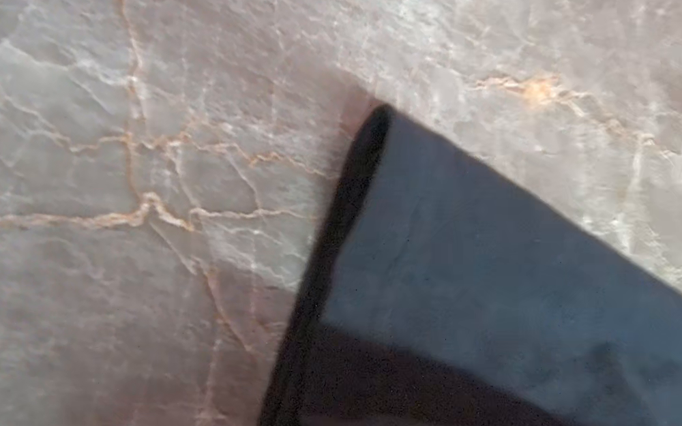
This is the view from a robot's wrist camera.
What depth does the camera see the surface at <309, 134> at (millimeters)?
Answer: Approx. 142 millimeters
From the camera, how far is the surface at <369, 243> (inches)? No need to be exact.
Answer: Approx. 6 inches
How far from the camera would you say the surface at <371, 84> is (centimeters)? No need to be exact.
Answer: Approx. 16 centimeters
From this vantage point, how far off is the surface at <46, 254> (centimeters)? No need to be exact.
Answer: Approx. 10 centimeters
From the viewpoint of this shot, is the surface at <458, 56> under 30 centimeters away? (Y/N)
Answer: Y
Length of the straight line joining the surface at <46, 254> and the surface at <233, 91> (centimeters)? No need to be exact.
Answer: Approx. 6 centimeters
